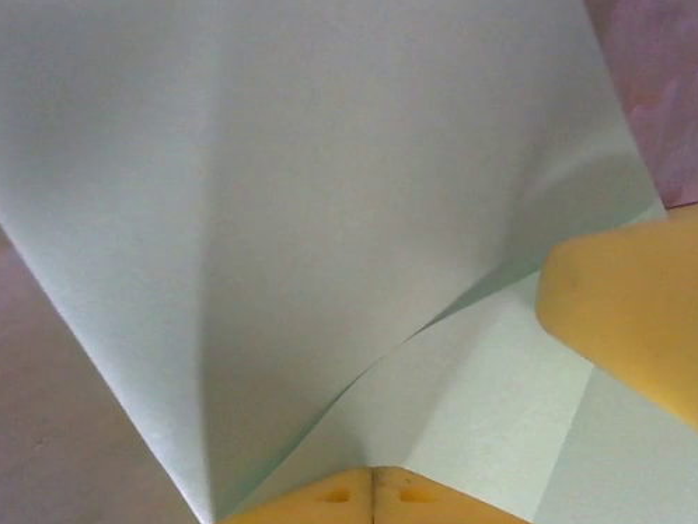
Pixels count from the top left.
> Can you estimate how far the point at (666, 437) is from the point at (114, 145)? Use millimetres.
Somewhere around 161 millimetres.
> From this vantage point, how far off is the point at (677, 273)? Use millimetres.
About 71 millimetres from the camera.
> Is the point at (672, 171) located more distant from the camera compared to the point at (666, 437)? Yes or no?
no
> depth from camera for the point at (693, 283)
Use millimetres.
Depth: 69 millimetres.
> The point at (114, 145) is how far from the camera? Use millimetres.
The depth is 64 millimetres.
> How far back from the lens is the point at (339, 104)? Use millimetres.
The depth is 79 millimetres.
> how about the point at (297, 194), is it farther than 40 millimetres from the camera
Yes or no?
yes
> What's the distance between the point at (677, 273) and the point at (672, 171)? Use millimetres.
Around 74 millimetres.
